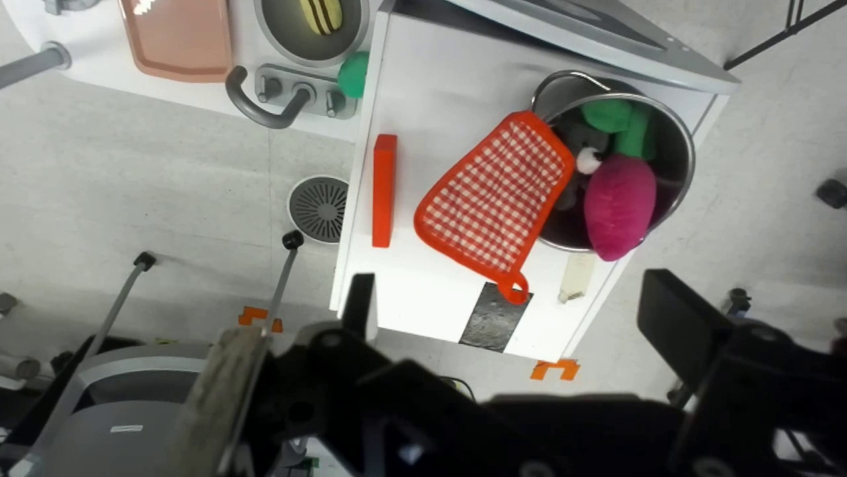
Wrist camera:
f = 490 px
### If only the right half of the picture were blacked out, would the metal pot near (673,156) be mostly blacked out too?
yes

### Sweeping your eyes left to right across the picture, which one do you see second, the pink plush toy or the orange block near (384,191)?
the pink plush toy

### Project the centers of the orange block near (384,191) and the pink plush toy onto the image's horizontal axis. Which end of the resulting interval, left or right, comes from the orange block near (384,191)?
left

